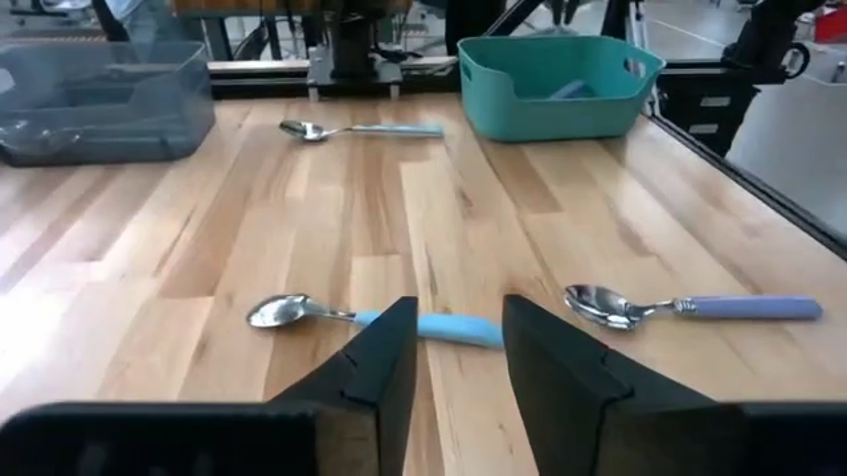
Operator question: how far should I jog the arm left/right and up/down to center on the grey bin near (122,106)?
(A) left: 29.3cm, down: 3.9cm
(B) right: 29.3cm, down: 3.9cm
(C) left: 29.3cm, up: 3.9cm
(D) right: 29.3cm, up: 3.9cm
C
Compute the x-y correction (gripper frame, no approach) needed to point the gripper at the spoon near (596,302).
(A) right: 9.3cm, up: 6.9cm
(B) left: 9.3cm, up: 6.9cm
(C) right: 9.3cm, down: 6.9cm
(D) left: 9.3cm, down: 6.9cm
C
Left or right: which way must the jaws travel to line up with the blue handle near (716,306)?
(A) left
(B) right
B
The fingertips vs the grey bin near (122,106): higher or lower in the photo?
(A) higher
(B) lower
B
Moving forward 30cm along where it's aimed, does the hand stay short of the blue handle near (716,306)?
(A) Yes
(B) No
B
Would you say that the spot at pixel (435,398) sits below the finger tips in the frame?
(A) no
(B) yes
B
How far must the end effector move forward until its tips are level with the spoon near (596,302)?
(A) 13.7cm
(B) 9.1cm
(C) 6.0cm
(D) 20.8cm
A
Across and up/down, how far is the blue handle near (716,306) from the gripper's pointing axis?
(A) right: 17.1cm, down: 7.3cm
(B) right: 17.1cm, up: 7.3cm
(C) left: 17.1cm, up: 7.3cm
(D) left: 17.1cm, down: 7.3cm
A
